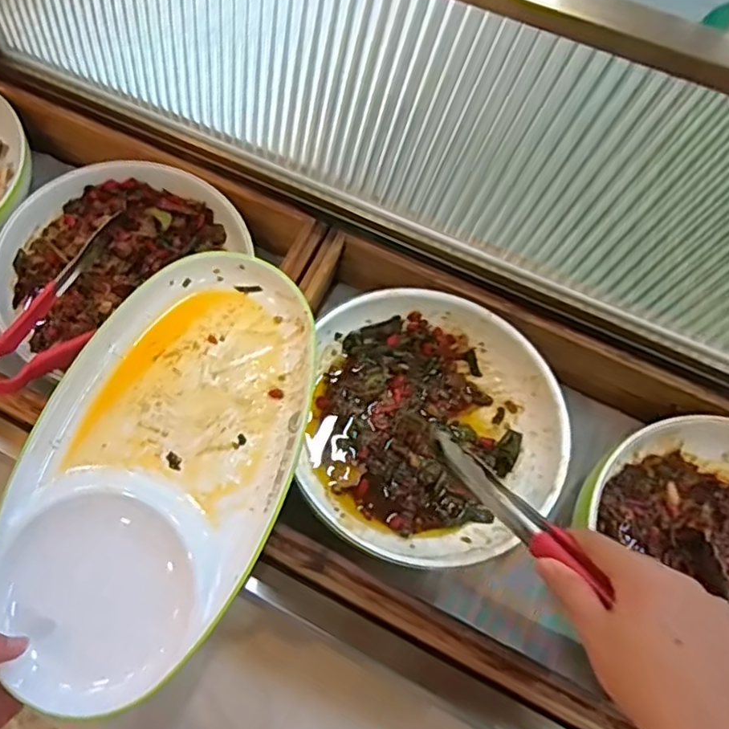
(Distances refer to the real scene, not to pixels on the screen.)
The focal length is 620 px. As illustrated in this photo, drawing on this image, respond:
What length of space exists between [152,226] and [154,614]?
36.5 centimetres

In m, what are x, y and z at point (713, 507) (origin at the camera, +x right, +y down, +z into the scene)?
(0.299, 0.127, 0.618)

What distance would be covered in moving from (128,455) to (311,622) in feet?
0.96

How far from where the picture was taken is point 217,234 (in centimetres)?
61.2

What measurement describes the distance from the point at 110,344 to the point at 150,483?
0.12m

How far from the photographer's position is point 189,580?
17.06 inches

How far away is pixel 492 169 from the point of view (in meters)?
0.88

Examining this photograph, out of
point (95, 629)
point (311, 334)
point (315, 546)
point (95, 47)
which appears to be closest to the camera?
point (95, 629)

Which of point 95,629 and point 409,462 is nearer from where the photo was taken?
point 95,629

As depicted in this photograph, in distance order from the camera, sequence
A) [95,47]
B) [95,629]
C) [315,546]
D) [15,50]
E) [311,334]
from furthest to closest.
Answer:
[95,47]
[15,50]
[311,334]
[315,546]
[95,629]

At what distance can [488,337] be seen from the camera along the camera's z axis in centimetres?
61.6

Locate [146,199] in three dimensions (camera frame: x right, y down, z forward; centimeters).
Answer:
(-22.7, -17.2, 60.8)

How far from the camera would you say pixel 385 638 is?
633 millimetres

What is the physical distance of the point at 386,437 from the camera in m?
0.57

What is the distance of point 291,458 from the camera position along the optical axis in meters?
0.48

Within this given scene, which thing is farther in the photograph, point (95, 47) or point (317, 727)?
point (95, 47)

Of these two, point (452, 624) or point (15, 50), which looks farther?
point (15, 50)

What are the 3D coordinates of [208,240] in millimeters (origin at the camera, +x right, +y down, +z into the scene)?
(-162, -127, 611)

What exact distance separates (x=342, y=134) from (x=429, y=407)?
1.641 feet

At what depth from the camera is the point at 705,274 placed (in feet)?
2.90

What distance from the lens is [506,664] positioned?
472 millimetres

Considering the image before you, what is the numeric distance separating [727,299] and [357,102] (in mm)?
542

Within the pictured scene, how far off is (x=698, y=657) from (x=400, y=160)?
2.394 feet
